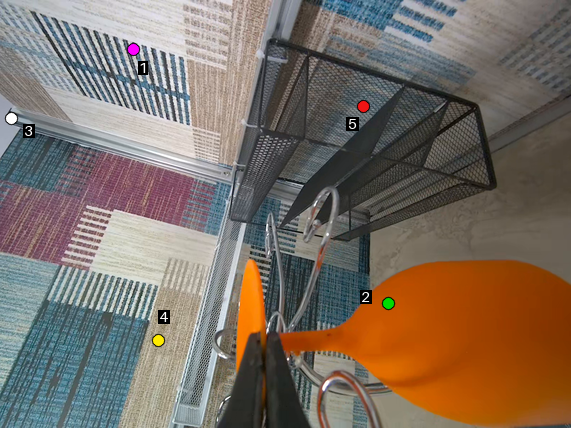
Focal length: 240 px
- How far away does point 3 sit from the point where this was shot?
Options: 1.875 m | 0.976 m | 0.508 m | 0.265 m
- 0.508 m
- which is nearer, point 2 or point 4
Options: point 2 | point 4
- point 2
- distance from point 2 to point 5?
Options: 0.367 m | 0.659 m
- 0.367 m
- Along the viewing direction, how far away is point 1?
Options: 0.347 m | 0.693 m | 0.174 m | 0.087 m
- 0.347 m
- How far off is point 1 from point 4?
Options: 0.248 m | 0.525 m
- 0.525 m
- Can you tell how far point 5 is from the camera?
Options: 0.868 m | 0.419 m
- 0.419 m
